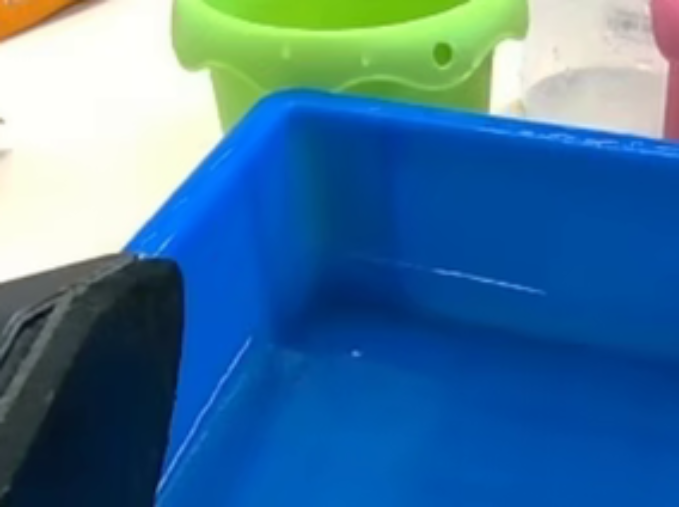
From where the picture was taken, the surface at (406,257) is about 30.1 cm away.
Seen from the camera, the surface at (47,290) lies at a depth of 7.8 cm.
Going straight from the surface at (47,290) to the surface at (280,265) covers 21.9 cm.
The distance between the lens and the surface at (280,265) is 29.7 cm.
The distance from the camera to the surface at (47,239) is 38.8 cm.
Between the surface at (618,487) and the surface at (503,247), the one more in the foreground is the surface at (618,487).
